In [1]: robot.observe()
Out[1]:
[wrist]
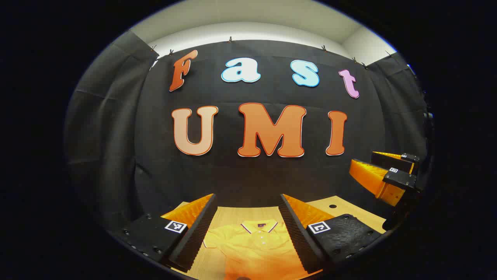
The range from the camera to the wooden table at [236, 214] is 24.8 inches.
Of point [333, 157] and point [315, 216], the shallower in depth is point [315, 216].
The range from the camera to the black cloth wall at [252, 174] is 27.2 inches.
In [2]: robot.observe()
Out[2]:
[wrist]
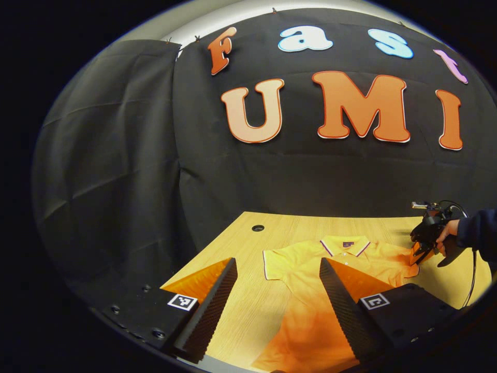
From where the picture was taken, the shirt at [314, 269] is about 15.9 inches away.
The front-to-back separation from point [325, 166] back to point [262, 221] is 6.5 inches.
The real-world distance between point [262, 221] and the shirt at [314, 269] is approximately 15.6 inches.
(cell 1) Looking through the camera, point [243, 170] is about 27.1 inches away.
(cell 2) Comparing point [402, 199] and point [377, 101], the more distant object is point [402, 199].
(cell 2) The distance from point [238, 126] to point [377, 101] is 23.1 inches.
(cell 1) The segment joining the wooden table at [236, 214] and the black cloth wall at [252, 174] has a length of 11.7 inches.
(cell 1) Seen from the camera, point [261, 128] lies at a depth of 25.9 inches.
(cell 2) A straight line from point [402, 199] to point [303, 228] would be 18.6 inches long.
